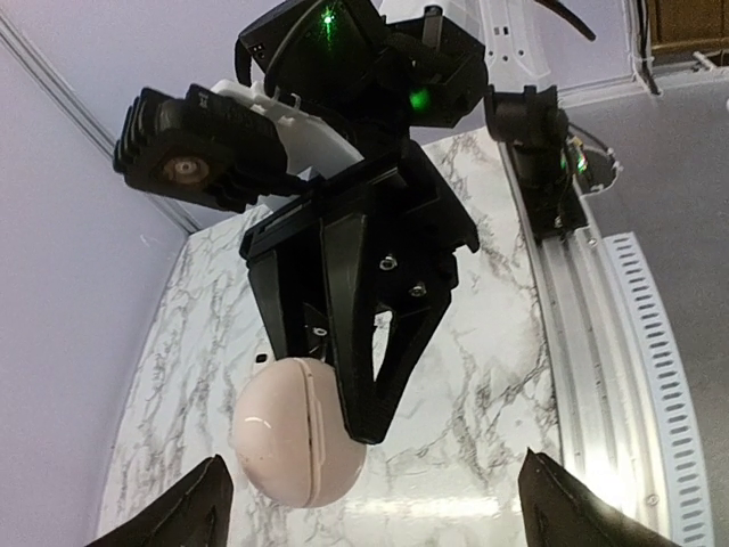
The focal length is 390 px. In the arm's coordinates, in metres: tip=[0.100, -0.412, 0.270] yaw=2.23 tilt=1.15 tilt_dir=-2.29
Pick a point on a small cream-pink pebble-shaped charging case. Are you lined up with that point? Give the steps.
Small cream-pink pebble-shaped charging case: pixel (297, 452)
Spot straight below the gripper: (500, 515)
Gap right in the image ≈ -0.022 m
Gap up in the image ≈ 0.009 m
Image right, in the arm's axes = (cos(yaw), sin(yaw)) = (cos(2.23), sin(2.23)) = (-0.612, 0.790)
Image up, in the arm's axes = (-sin(yaw), cos(yaw)) = (-0.790, -0.612)
Move = gap right * image right + gap up * image up = -0.022 * (-0.612, 0.790) + 0.009 * (-0.790, -0.612) = (0.006, -0.023) m
Goal = tip + move = (0.100, -0.412) + (0.006, -0.023) = (0.106, -0.435) m
Length of the move = sqrt(0.006^2 + (-0.023)^2) = 0.024 m
Lined up (within 0.02 m)? 0.024 >= 0.02, so no
